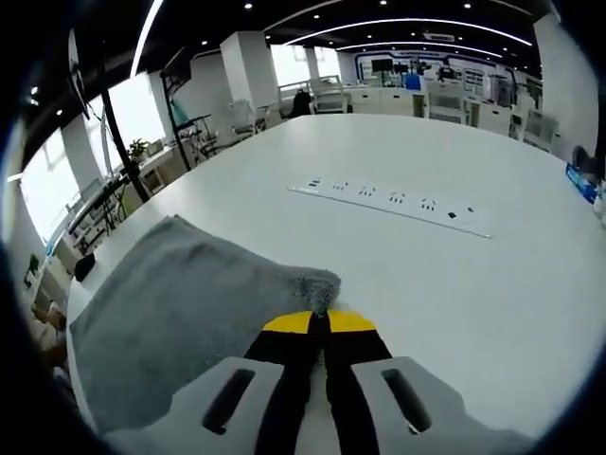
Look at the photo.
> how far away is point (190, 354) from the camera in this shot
11.0 cm
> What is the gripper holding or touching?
The corner of a grey cloth.
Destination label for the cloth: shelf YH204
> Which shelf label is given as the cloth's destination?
The cloth's destination is shelf YH204.
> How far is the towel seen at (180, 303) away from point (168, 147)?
259.2 cm
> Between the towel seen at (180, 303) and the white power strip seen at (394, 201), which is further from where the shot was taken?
the white power strip
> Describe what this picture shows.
A gripper with black and yellow fingertips is at the corner of a grey cloth on a white table, with a flat white strip further back and a bright office in the background.
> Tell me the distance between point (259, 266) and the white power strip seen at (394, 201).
17.6 cm
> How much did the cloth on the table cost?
I can't tell the cloth's price from the photo.
